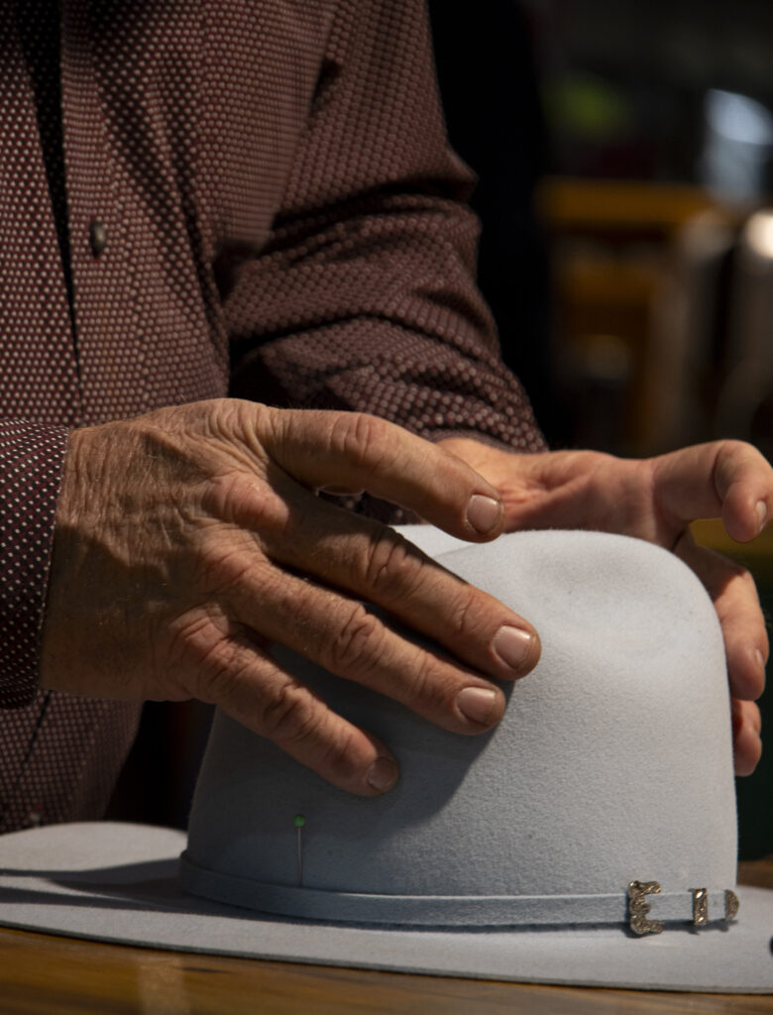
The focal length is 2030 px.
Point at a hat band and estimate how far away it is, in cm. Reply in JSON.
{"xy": [457, 905], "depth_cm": 71.4}
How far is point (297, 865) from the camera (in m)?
0.73
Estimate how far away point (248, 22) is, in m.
0.95
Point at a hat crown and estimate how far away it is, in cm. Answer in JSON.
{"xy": [527, 778], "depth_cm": 71.7}
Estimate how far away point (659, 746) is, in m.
0.72
